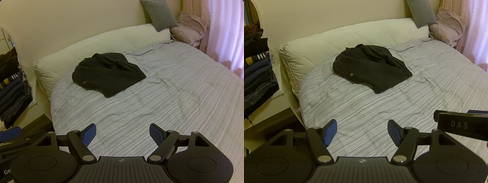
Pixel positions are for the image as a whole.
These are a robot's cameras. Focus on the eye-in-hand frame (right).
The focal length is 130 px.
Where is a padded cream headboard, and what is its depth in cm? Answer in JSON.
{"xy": [337, 37], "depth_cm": 86.0}
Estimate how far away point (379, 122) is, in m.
0.57
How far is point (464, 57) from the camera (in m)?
1.03
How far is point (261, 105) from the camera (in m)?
0.59
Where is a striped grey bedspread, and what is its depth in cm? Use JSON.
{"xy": [382, 111], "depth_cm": 60.3}
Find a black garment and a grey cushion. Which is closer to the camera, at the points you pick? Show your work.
Black garment: at (371, 68), depth ≈ 69.6 cm
Grey cushion: at (419, 8), depth ≈ 108.4 cm
Compare the depths: 69.6 < 108.4
Closer to the camera: black garment
